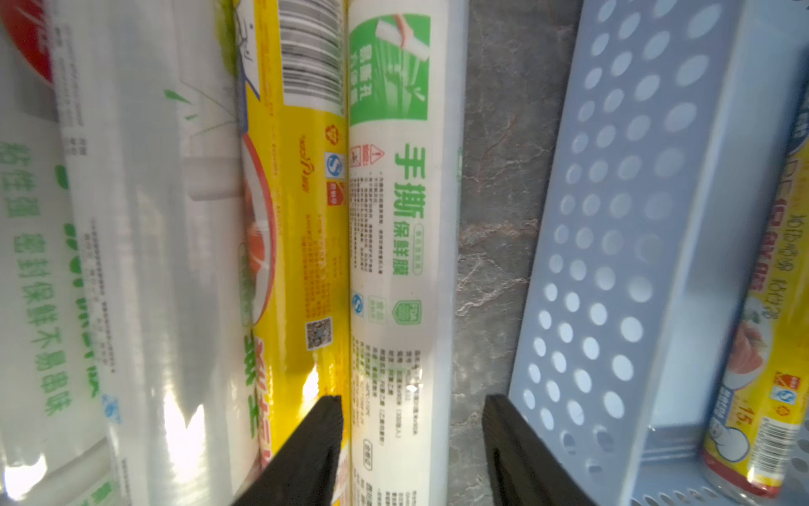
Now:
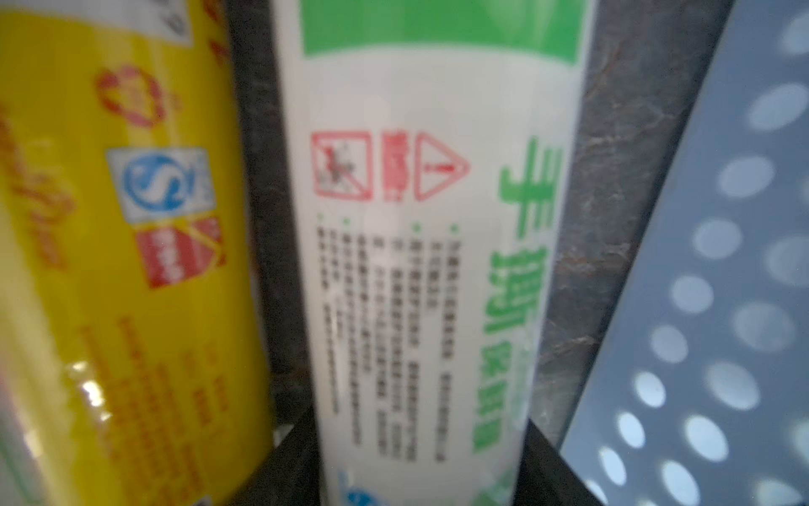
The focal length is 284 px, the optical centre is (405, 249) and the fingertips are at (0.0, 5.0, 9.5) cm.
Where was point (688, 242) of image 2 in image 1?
[558, 209]
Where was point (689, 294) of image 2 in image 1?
[560, 236]
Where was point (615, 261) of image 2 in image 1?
[531, 229]
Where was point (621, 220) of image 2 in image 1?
[530, 205]
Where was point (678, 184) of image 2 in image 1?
[553, 183]
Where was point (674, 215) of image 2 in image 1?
[553, 198]
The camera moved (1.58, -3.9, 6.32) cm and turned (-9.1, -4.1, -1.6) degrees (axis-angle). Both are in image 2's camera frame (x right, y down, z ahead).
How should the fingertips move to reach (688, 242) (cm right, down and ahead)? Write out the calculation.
Match in image 1: (558, 209)
Lens distortion: small
Without the rotation = (558, 209) rotated by (9.1, 4.1, 1.6) degrees = (593, 164)
Disparity in x = 593 - 688 = -95 px
Pixels from centre = 593 - 405 = 188 px
Depth = (focal length × move right - pixels from centre × move ahead) / disparity = (284 × 1.58 - 188 × 6.32) / (-95) = (448.72 - 1188.16) / (-95) = -739.44 / (-95) = 7.8 cm
Right of the camera = (x - centre x) × depth / focal length = (688 - 405) × 7.8 / 284 = 7.8 cm
Down from the camera = (y - centre y) × depth / focal length = (242 - 249) × 7.8 / 284 = -0.2 cm
Offset = (right, down, depth) - fingertips = (7.8, -0.2, 7.8) - (0.0, 5.0, 9.5) = (7.8, -5.2, -1.7) cm
Between the fingers? no
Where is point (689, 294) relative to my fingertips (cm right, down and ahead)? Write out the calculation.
Match in image 1: (560, 236)
Lens distortion: small
Without the rotation = (560, 236) rotated by (9.1, 4.1, 1.6) degrees = (592, 193)
Disparity in y = 193 - 294 = -101 px
Pixels from centre = 193 - 249 = -56 px
Depth = (focal length × move down - pixels from centre × move ahead) / disparity = (284 × (-3.9) - (-56) × 6.32) / (-101) = (-1107.6 - (-353.92)) / (-101) = -753.68 / (-101) = 7.5 cm
Right of the camera = (x - centre x) × depth / focal length = (689 - 405) × 7.5 / 284 = 7.5 cm
Down from the camera = (y - centre y) × depth / focal length = (294 - 249) × 7.5 / 284 = 1.2 cm
Offset = (right, down, depth) - fingertips = (7.5, 1.2, 7.5) - (0.0, 5.0, 9.5) = (7.5, -3.8, -2.0) cm
Between the fingers? no
